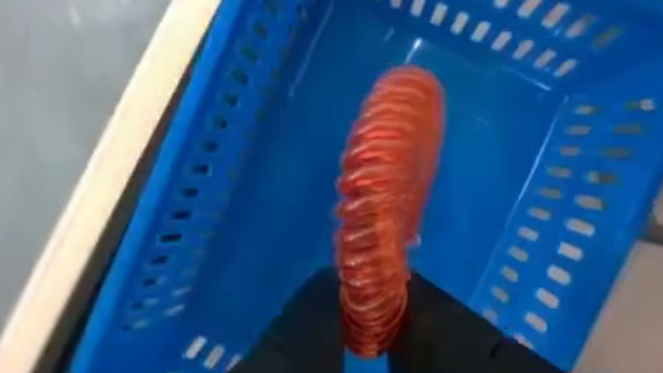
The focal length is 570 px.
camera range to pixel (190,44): 188 mm.
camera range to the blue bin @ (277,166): 188 mm.
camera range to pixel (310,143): 188 mm.
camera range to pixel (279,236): 189 mm.
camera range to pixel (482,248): 186 mm.
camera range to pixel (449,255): 187 mm.
